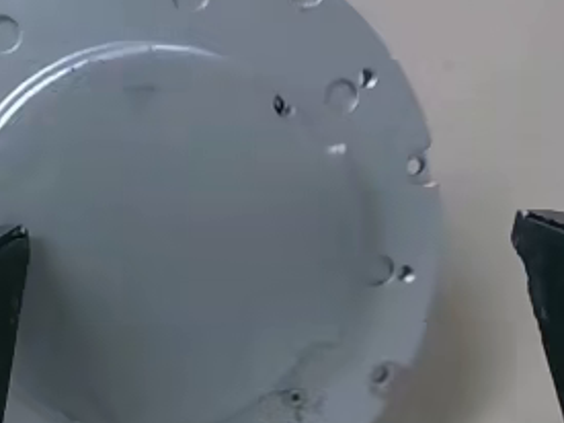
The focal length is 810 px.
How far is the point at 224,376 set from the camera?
0.380ft

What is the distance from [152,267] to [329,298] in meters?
0.03

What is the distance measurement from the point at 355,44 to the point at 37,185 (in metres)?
0.05

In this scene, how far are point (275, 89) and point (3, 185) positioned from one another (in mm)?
38

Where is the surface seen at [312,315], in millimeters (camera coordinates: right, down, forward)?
(4, 14, 118)

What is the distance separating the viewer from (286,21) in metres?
0.11

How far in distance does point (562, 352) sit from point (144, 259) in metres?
0.05

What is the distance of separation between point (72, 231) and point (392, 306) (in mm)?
48

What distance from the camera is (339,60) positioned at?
113 mm

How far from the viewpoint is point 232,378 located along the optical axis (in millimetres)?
116

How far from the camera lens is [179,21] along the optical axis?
0.348 ft

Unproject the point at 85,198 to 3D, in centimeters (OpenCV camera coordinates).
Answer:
(-2.6, -0.2, 10.5)

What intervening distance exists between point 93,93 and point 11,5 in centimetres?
1.6

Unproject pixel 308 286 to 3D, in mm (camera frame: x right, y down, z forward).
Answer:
(4, 10, 117)

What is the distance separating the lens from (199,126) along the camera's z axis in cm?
10.8

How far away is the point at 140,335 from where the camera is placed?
0.11 metres

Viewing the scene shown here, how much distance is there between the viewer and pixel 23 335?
4.18 inches

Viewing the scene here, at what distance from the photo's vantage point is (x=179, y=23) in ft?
0.35
